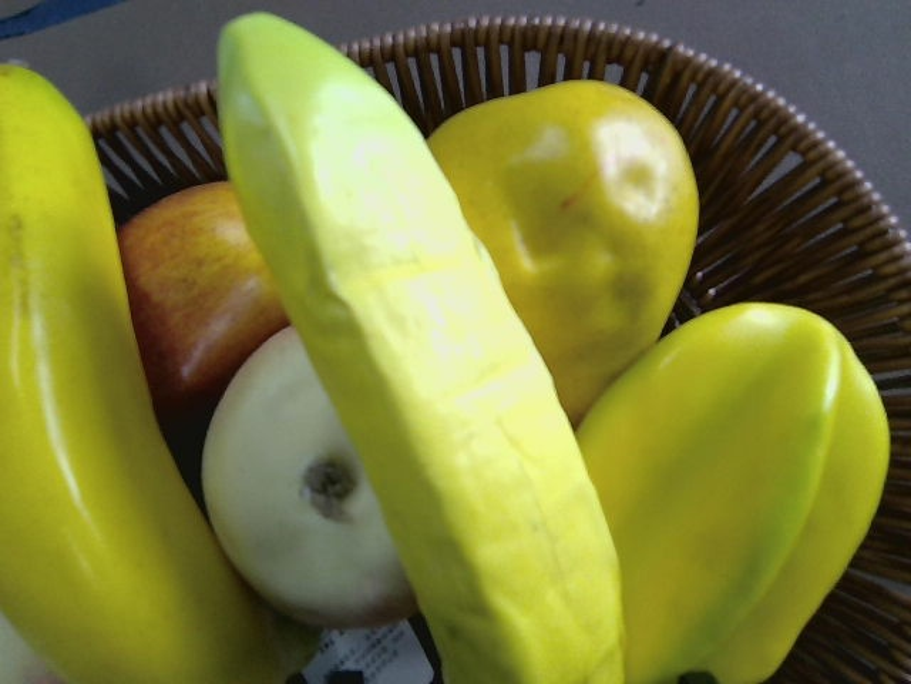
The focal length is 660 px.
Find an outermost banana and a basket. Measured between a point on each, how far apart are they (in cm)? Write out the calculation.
Outermost banana: pixel (432, 369), depth ≈ 10.6 cm
Basket: pixel (799, 231), depth ≈ 17.0 cm
Gap across the image ≈ 9.8 cm
Depth gap = 17.0 − 10.6 = 6.4 cm
Distance = √(gap across the image² + depth gap²) = √(9.8² + 6.4²) = 11.7 cm
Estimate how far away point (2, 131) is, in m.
0.155
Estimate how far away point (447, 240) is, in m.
0.114
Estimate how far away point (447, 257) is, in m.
0.113
